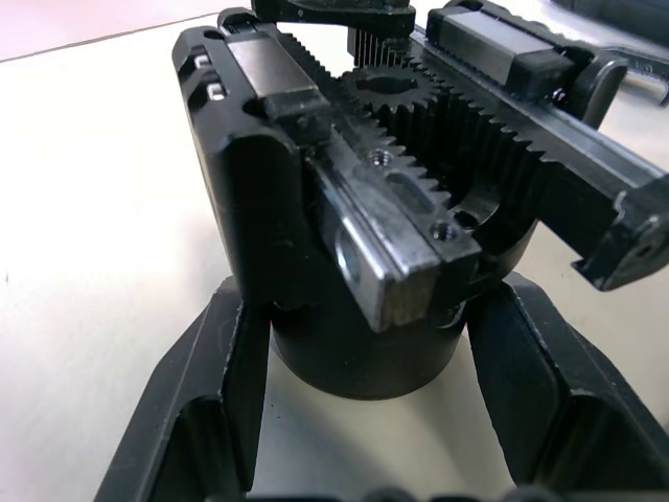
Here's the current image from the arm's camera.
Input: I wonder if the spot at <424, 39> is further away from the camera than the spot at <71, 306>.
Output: no
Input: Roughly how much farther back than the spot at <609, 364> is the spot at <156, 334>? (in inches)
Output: ~1.6in
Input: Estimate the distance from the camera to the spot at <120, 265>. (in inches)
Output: ~4.6in
